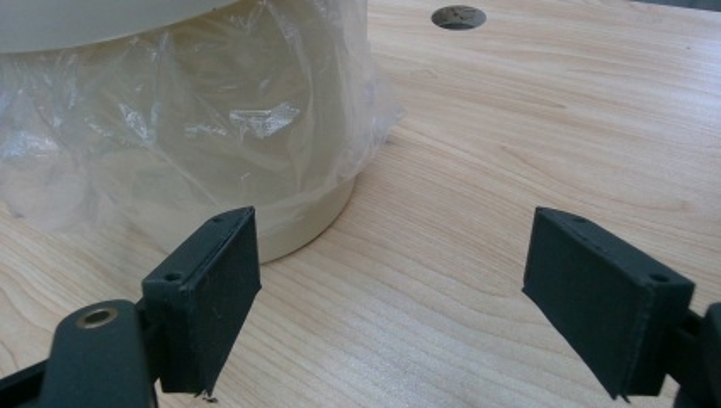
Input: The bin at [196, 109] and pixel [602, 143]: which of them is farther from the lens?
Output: Pixel [602, 143].
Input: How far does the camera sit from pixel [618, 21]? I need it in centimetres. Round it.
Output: About 31cm.
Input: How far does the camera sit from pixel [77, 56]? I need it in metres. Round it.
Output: About 0.09m.
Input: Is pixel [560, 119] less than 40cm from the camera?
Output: Yes.
